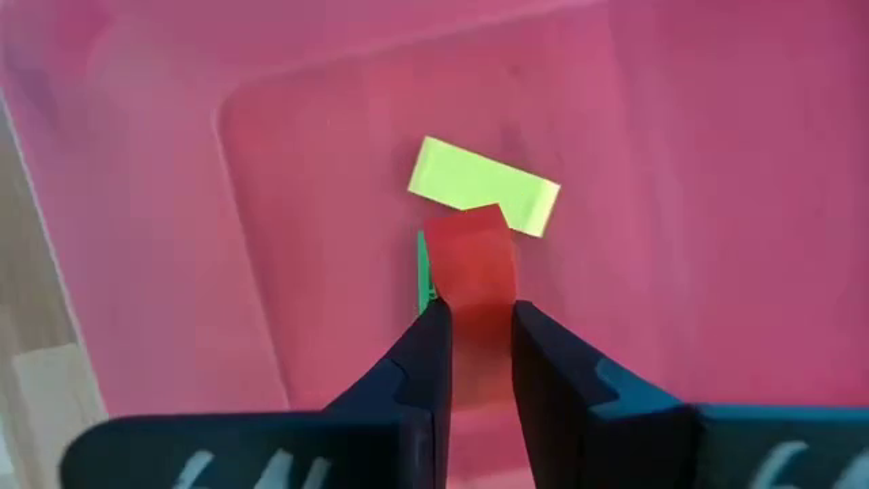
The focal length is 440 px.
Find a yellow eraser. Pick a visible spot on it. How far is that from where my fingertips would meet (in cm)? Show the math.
Where the fingertips would meet: at (486, 321), depth ≈ 10.9 cm
Yellow eraser: at (459, 178), depth ≈ 14.9 cm
Ahead = object depth − fingertip depth = 14.9 − 10.9 = 4.0 cm
Right of the fingertips ≈ -0.5 cm
Down from the fingertips ≈ -4.1 cm
Straight-line distance = √(ahead² + right² + down²) = √(4.0² + (-0.5)² + (-4.1)²) = 5.7 cm
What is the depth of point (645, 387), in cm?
6.5
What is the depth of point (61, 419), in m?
0.180
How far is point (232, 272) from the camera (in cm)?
16.9
